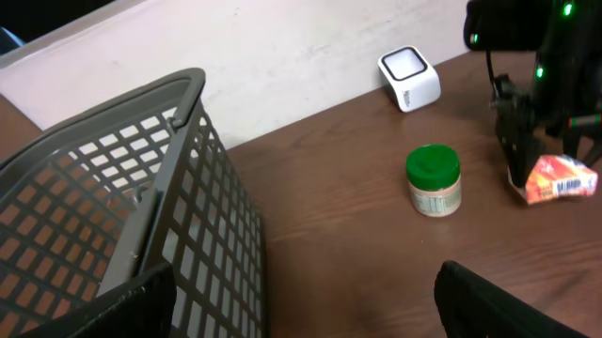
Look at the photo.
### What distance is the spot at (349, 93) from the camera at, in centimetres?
Roughly 72.9 cm.

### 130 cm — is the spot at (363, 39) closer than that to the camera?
Yes.

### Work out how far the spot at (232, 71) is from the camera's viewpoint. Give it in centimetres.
Roughly 66.3 cm.

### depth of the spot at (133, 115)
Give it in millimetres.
Roughly 418 mm.

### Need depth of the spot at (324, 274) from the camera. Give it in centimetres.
Roughly 42.2 cm.

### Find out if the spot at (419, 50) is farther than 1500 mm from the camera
No.

